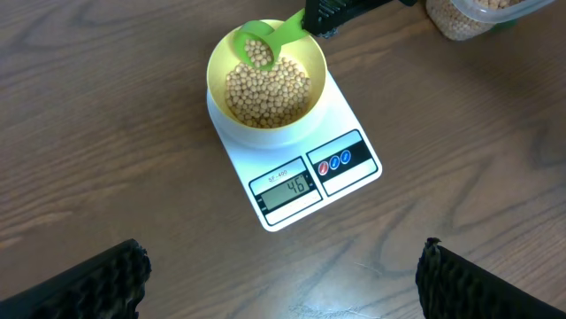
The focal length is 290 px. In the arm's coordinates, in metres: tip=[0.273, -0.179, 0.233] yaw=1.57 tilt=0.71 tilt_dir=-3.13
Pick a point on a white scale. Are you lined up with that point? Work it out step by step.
White scale: at (302, 175)
Where the gripper would land, going straight down: (285, 243)
Offset right in the picture ≈ 0.019 m
Offset up in the picture ≈ 0.073 m
Picture right, in the arm's axes = (cos(yaw), sin(yaw)) = (cos(1.57), sin(1.57)) = (0.001, 1.000)
Picture up, in the arm's axes = (-sin(yaw), cos(yaw)) = (-1.000, 0.001)
Move = offset right · picture right + offset up · picture up = 0.019 · (0.001, 1.000) + 0.073 · (-1.000, 0.001) = (-0.073, 0.019) m
New position = tip + move = (0.273, -0.179) + (-0.073, 0.019) = (0.200, -0.160) m
Distance to move = √((-0.073)² + 0.019²) = 0.075 m
Lined up (within 0.02 m)? 0.075 ≥ 0.02, so no
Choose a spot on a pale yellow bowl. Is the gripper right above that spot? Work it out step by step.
Pale yellow bowl: at (303, 51)
Where the gripper would land, going straight down: (285, 243)
Offset right in the picture ≈ 0.019 m
Offset up in the picture ≈ 0.199 m
Picture right, in the arm's axes = (cos(yaw), sin(yaw)) = (cos(1.57), sin(1.57)) = (0.001, 1.000)
Picture up, in the arm's axes = (-sin(yaw), cos(yaw)) = (-1.000, 0.001)
Move = offset right · picture right + offset up · picture up = 0.019 · (0.001, 1.000) + 0.199 · (-1.000, 0.001) = (-0.199, 0.019) m
New position = tip + move = (0.273, -0.179) + (-0.199, 0.019) = (0.074, -0.160) m
Distance to move = √((-0.199)² + 0.019²) = 0.200 m
Lined up (within 0.02 m)? 0.200 ≥ 0.02, so no
